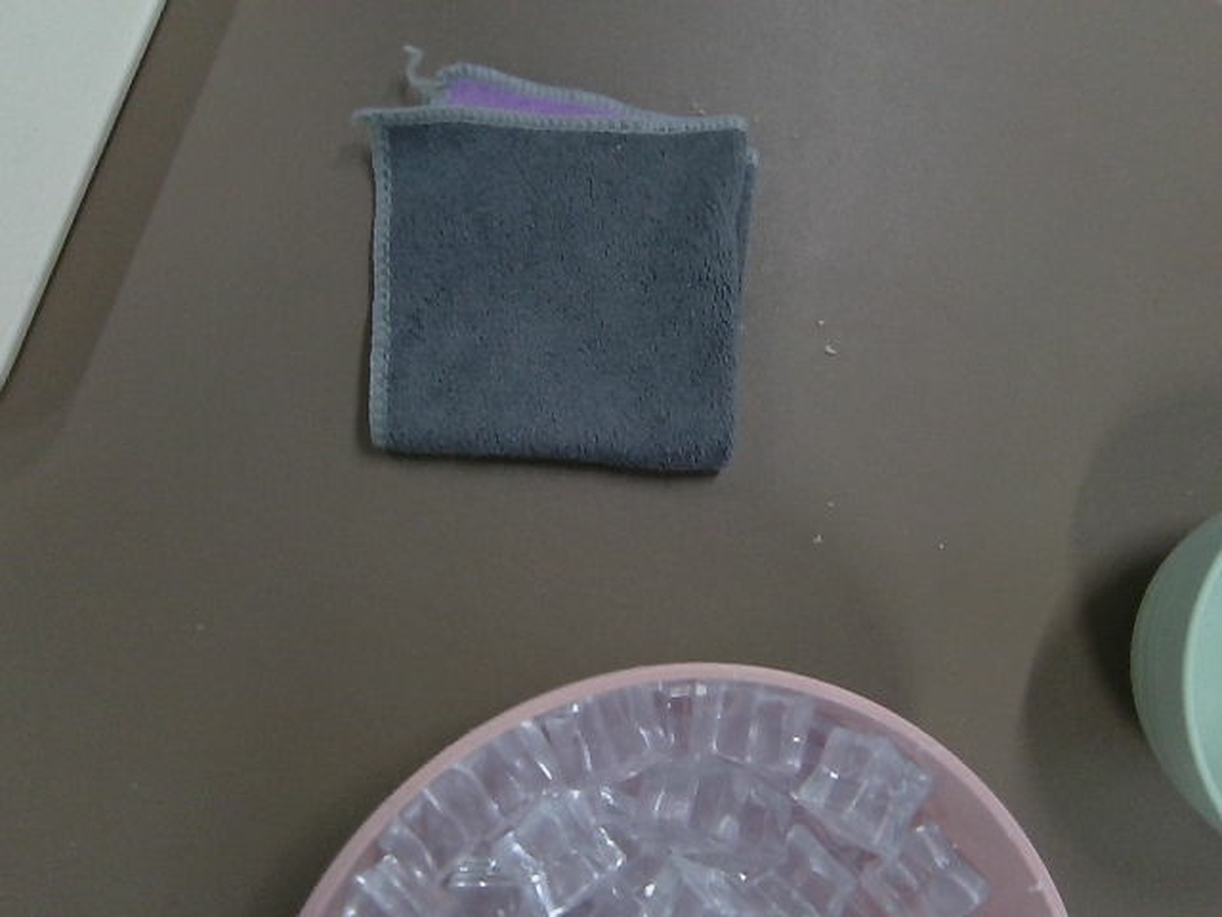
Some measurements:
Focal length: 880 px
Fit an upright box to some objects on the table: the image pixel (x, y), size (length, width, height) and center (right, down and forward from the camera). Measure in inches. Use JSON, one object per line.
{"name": "gray folded cloth", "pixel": [558, 272], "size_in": [5.1, 5.0, 0.7], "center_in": [-0.7, -2.5, 11.7]}

